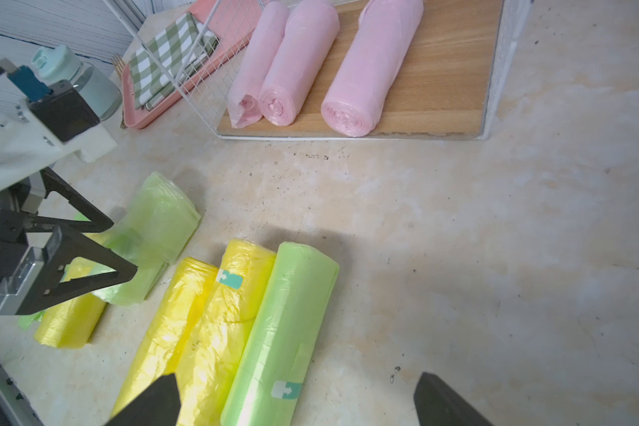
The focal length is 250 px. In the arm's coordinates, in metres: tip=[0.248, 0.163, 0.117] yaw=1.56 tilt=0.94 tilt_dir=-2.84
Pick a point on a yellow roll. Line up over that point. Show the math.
Yellow roll: pixel (205, 371)
Where the gripper would land: (355, 368)
Offset right in the picture ≈ -0.099 m
Offset up in the picture ≈ -0.003 m
Picture right, in the arm's axes = (cos(yaw), sin(yaw)) = (cos(1.56), sin(1.56)) = (0.011, 1.000)
Picture up, in the arm's axes = (-sin(yaw), cos(yaw)) = (-1.000, 0.011)
Move = offset right × picture right + offset up × picture up = -0.099 × (0.011, 1.000) + (-0.003) × (-1.000, 0.011) = (0.002, -0.099) m
New position = tip + move = (0.248, 0.163) + (0.002, -0.099) = (0.250, 0.064) m
Distance to move = √(0.002² + (-0.099)²) = 0.099 m
Lined up to begin with (within 0.02 m)? 0.099 ≥ 0.02, so no
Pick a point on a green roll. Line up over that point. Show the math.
Green roll: pixel (265, 392)
Where the gripper would land: (355, 368)
Offset right in the picture ≈ -0.049 m
Offset up in the picture ≈ -0.013 m
Picture right, in the arm's axes = (cos(yaw), sin(yaw)) = (cos(1.56), sin(1.56)) = (0.011, 1.000)
Picture up, in the arm's axes = (-sin(yaw), cos(yaw)) = (-1.000, 0.011)
Move = offset right × picture right + offset up × picture up = -0.049 × (0.011, 1.000) + (-0.013) × (-1.000, 0.011) = (0.012, -0.049) m
New position = tip + move = (0.248, 0.163) + (0.012, -0.049) = (0.260, 0.114) m
Distance to move = √(0.012² + (-0.049)²) = 0.050 m
Lined up to begin with (within 0.02 m)? 0.050 ≥ 0.02, so no
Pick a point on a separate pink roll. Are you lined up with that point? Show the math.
Separate pink roll: pixel (389, 19)
Where the gripper would land: (355, 368)
Offset right in the picture ≈ 0.061 m
Offset up in the picture ≈ 0.259 m
Picture right, in the arm's axes = (cos(yaw), sin(yaw)) = (cos(1.56), sin(1.56)) = (0.011, 1.000)
Picture up, in the arm's axes = (-sin(yaw), cos(yaw)) = (-1.000, 0.011)
Move = offset right × picture right + offset up × picture up = 0.061 × (0.011, 1.000) + 0.259 × (-1.000, 0.011) = (-0.258, 0.064) m
New position = tip + move = (0.248, 0.163) + (-0.258, 0.064) = (-0.010, 0.227) m
Distance to move = √((-0.258)² + 0.064²) = 0.266 m
Lined up (within 0.02 m)? 0.266 ≥ 0.02, so no
